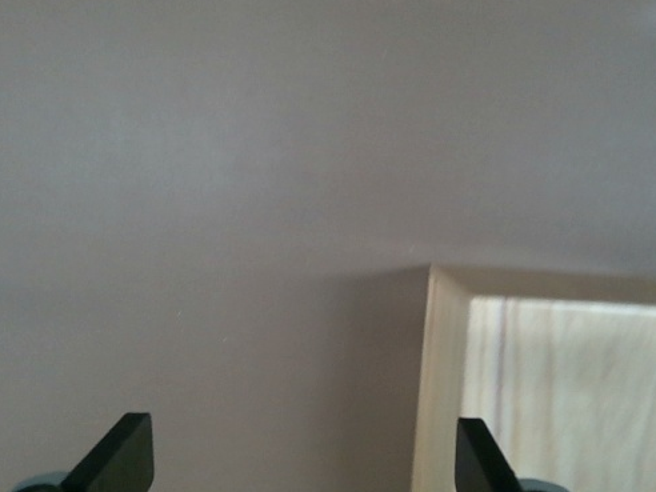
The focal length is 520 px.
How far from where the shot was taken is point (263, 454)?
2.196ft

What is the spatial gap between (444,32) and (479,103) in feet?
0.308

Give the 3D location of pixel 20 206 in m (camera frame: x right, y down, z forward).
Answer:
(-0.388, -0.050, 0.655)

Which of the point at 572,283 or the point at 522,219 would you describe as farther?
the point at 522,219

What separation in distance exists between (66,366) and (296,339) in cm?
30.3

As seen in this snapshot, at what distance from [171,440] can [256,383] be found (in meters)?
0.138

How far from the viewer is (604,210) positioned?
62.7 cm

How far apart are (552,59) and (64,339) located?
0.703 meters

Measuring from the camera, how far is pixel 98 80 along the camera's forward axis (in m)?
0.638

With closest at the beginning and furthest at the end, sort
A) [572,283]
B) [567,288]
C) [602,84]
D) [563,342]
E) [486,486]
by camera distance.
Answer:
[486,486]
[563,342]
[567,288]
[572,283]
[602,84]

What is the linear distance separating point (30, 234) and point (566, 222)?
26.46 inches

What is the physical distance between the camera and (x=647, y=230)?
0.628 meters

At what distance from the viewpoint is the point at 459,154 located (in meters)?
0.629

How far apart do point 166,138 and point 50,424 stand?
40.5cm

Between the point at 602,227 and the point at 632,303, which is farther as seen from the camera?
the point at 602,227

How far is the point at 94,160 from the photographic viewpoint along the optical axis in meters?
0.647

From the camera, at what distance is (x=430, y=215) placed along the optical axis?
25.04 inches

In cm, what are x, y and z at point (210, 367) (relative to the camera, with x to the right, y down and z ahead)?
(-15.1, 15.6, 66.3)

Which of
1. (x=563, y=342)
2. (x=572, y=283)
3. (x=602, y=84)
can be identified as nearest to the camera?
(x=563, y=342)

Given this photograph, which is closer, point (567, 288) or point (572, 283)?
point (567, 288)

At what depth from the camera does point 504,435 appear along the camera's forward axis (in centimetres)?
43.6

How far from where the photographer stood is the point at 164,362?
66.5 centimetres

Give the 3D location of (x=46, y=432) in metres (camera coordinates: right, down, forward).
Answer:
(-0.371, 0.246, 0.679)
